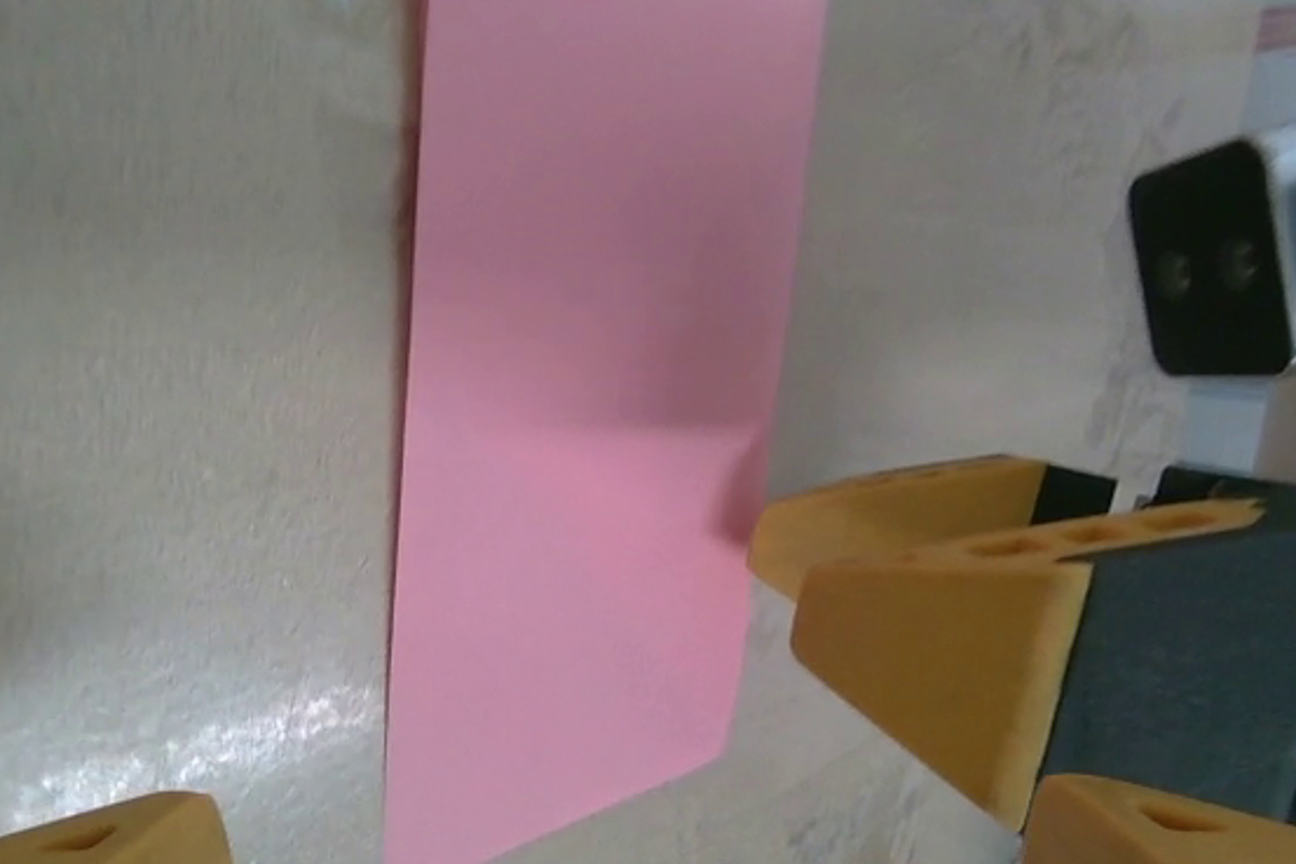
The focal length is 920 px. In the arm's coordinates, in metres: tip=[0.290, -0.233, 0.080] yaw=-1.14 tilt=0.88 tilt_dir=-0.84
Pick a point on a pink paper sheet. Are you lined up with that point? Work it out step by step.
Pink paper sheet: at (622, 94)
Spot straight below the gripper: (288, 655)
Gap right in the image ≈ 0.069 m
Gap up in the image ≈ 0.086 m
Image right, in the arm's axes = (cos(yaw), sin(yaw)) = (cos(-1.14), sin(-1.14)) = (0.418, -0.909)
Image up, in the arm's axes = (-sin(yaw), cos(yaw)) = (0.909, 0.418)
Move = gap right × image right + gap up × image up = 0.069 × (0.418, -0.909) + 0.086 × (0.909, 0.418) = (0.107, -0.027) m
New position = tip + move = (0.290, -0.233) + (0.107, -0.027) = (0.397, -0.260) m
Distance to move = √(0.107² + (-0.027)²) = 0.110 m
Lined up (within 0.02 m)? 0.110 ≥ 0.02, so no
